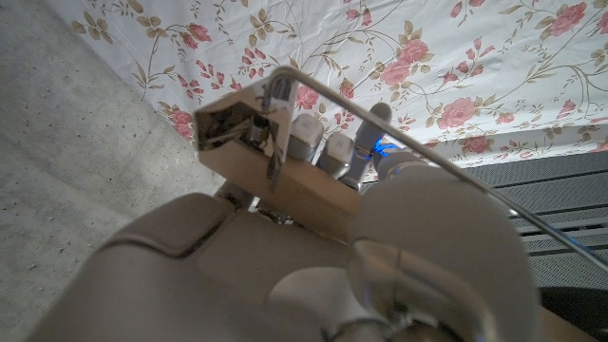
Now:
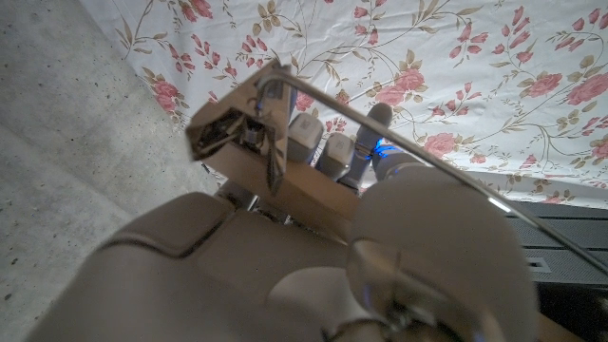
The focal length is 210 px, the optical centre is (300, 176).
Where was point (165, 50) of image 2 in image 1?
[175, 81]
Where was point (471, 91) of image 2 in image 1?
[483, 47]
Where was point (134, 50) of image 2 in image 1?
[149, 88]
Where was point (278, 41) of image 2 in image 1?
[275, 46]
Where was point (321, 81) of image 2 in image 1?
[322, 75]
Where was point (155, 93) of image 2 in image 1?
[173, 123]
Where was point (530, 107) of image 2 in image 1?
[556, 48]
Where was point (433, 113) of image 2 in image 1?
[445, 80]
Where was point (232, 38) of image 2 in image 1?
[232, 54]
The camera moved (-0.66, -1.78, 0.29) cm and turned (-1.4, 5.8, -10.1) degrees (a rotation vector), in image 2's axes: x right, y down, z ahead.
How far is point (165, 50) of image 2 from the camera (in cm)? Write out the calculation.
Match in image 1: (175, 81)
Lens distortion: small, but non-square pixels can throw off triangulation
Depth ≈ 45.0 cm
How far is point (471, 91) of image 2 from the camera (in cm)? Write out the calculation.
Match in image 1: (483, 47)
Lens distortion: small, but non-square pixels can throw off triangulation
Depth ≈ 44.4 cm
